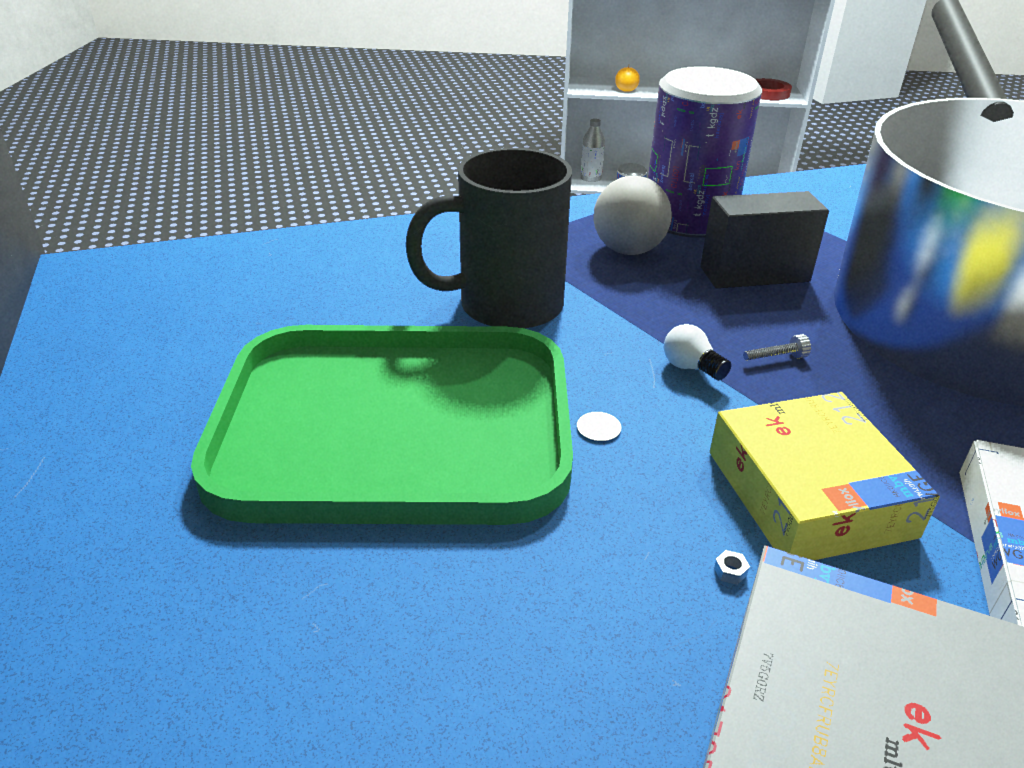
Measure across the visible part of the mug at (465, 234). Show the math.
Real size: about 9.9 cm
Edges: (407, 231), (567, 241)
Size in pixels = sqrt((567 - 407)^2 + (241 - 231)^2) = 160 px
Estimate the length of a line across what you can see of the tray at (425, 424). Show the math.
Real size: about 19.0 cm
Edges: (207, 423), (569, 425)
Size in pixels = sqrt((569 - 207)^2 + (425 - 423)^2) = 362 px
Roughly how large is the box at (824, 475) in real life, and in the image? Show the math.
Real size: about 8.1 cm
Edges: (735, 491), (907, 462)
Size in pixels = sqrt((907 - 735)^2 + (491 - 462)^2) = 174 px
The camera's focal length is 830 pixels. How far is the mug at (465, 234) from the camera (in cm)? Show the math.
Depth = focal length * real size / size in pixels = 830 * 9.9 / 160 = 51.4 cm
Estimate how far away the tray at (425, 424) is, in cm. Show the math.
Depth = focal length * real size / size in pixels = 830 * 19.0 / 362 = 43.6 cm
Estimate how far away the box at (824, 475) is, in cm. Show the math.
Depth = focal length * real size / size in pixels = 830 * 8.1 / 174 = 38.6 cm
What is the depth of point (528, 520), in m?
0.40
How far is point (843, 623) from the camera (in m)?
0.29
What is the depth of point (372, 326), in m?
0.51
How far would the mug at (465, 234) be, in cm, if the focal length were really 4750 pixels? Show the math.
Depth = focal length * real size / size in pixels = 4750 * 9.9 / 160 = 293.9 cm
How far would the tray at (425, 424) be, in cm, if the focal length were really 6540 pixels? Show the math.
Depth = focal length * real size / size in pixels = 6540 * 19.0 / 362 = 343.3 cm
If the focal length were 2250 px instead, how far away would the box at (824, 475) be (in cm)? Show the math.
Depth = focal length * real size / size in pixels = 2250 * 8.1 / 174 = 104.7 cm
